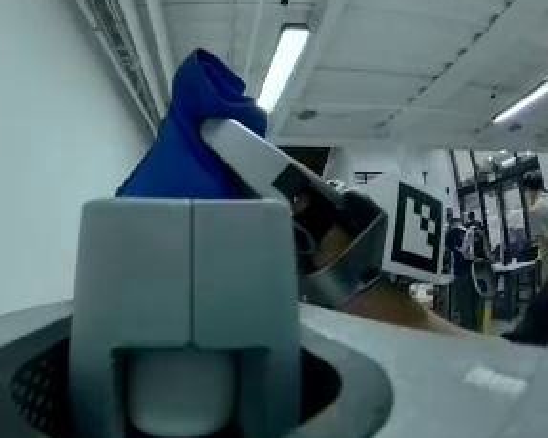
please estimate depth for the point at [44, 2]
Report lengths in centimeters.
84.3

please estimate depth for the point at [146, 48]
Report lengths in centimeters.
160.5

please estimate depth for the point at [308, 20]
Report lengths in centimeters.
199.5

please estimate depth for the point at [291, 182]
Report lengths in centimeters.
18.2

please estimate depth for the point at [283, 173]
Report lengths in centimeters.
18.2

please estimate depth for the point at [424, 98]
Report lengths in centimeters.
334.3

